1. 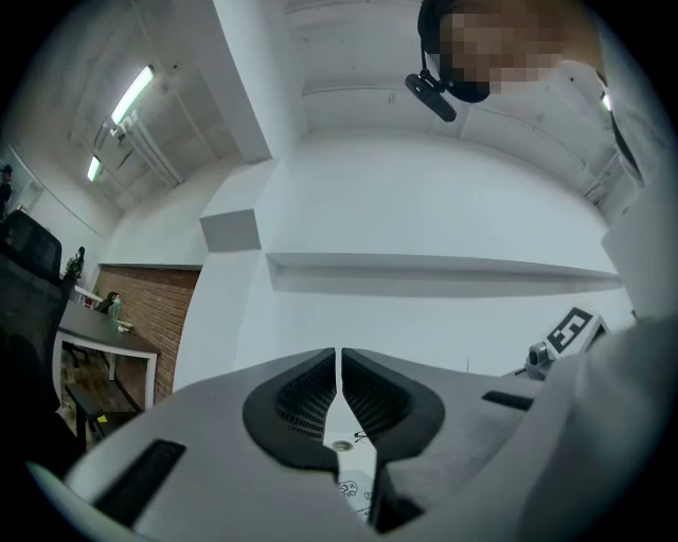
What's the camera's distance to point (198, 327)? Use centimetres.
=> About 61.1 centimeters.
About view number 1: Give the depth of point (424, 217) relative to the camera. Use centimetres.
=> About 76.7 centimeters.
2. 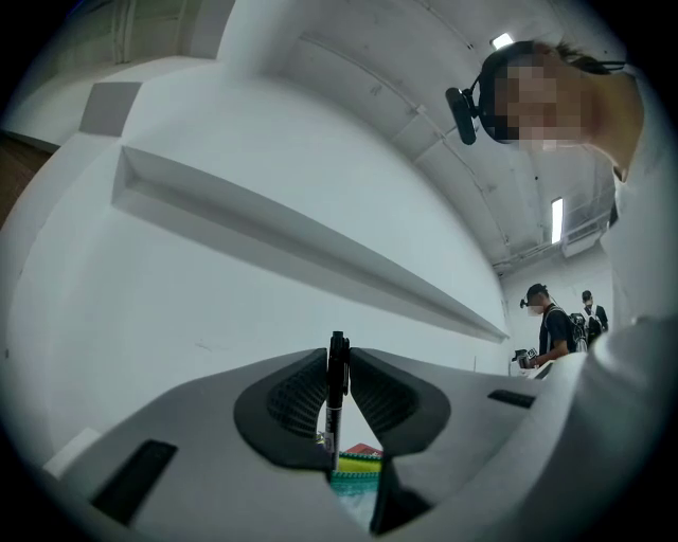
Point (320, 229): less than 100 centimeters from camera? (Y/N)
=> Y.
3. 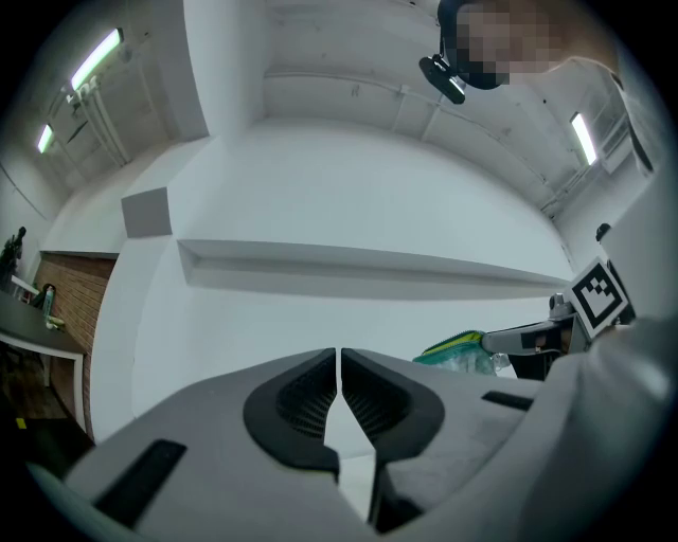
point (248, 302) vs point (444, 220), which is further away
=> Point (444, 220).
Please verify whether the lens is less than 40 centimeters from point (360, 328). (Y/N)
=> N.
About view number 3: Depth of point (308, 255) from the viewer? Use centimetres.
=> About 65.0 centimeters.
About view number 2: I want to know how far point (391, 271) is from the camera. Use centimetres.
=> About 70.7 centimeters.
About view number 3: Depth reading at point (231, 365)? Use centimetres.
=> About 49.4 centimeters.
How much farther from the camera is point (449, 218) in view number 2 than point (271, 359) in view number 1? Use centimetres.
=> 82.1 centimeters.
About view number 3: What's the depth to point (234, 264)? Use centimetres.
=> About 66.8 centimeters.
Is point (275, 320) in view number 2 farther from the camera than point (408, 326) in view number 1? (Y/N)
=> N.
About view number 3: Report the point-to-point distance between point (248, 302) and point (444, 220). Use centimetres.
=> About 104.7 centimeters.
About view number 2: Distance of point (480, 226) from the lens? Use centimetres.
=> About 207.2 centimeters.
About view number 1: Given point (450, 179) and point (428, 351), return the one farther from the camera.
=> Point (450, 179).
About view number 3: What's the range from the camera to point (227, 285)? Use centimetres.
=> About 62.3 centimeters.
